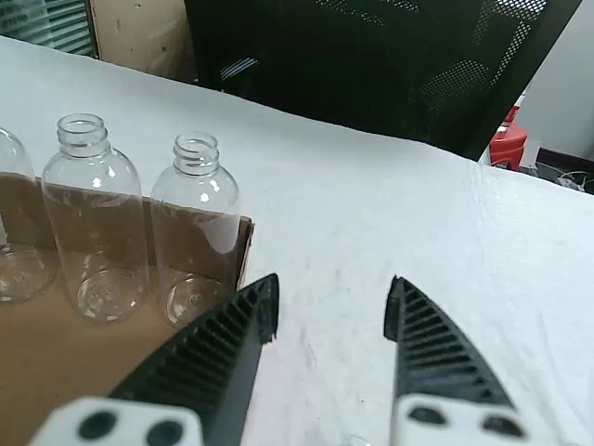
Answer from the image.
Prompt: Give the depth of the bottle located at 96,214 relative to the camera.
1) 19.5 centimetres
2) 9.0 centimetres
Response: 1

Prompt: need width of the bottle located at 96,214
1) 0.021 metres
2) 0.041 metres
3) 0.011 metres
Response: 2

